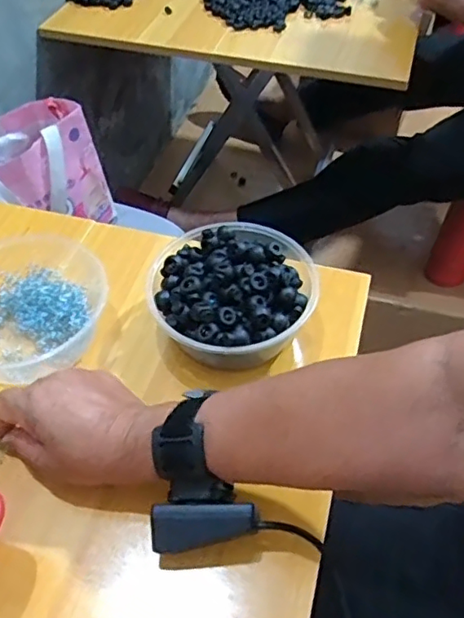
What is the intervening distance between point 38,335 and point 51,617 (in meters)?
0.228

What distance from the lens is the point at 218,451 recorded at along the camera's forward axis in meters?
0.362

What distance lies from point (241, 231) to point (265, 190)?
970mm

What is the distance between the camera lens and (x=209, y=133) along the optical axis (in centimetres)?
143.1

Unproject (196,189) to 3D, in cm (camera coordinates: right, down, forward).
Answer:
(-8.8, -29.6, 142.2)

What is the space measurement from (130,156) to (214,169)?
0.207 m

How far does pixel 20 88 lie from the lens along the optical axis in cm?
92.3

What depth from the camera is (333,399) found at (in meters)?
0.327

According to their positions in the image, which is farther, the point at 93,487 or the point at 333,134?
the point at 333,134

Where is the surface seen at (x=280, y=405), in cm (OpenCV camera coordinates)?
(2.8, 5.7, 34.1)

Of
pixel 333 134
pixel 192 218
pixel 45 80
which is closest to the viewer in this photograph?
pixel 45 80

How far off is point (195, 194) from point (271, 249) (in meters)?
0.955

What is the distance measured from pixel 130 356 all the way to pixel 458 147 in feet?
2.339

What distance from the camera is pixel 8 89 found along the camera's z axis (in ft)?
2.927

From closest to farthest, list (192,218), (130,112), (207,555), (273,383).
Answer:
(273,383) → (207,555) → (192,218) → (130,112)

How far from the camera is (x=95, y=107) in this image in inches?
46.68

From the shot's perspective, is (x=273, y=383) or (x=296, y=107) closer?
(x=273, y=383)

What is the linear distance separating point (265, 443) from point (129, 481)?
0.375ft

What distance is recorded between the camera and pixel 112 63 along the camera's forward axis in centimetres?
118.8

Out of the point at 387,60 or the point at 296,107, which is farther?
the point at 296,107

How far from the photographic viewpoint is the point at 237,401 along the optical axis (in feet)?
1.192

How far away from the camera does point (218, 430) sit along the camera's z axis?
14.22 inches

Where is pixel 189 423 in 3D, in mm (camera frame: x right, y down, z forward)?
(-27, 73, 374)
